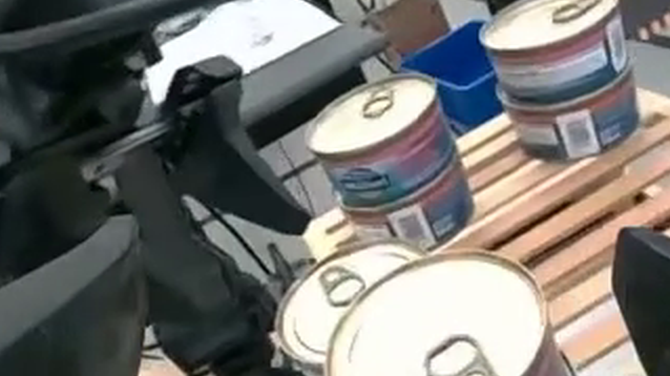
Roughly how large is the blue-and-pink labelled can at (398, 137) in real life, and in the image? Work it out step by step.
Physical size ≈ 7.5 cm
Opposite edges: (322, 165), (443, 122)
Size in the image = √((443 − 322)² + (165 − 122)²) = 128 px
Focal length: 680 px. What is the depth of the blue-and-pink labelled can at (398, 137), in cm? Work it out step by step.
Distance = focal length × physical size ÷ size in the image = 680 × 7.5 ÷ 128 = 39.8 cm
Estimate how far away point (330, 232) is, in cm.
48.2
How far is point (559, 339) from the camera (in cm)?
32.2
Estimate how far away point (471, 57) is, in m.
2.719
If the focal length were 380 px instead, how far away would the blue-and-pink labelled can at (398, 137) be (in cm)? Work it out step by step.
Distance = focal length × physical size ÷ size in the image = 380 × 7.5 ÷ 128 = 22.3 cm
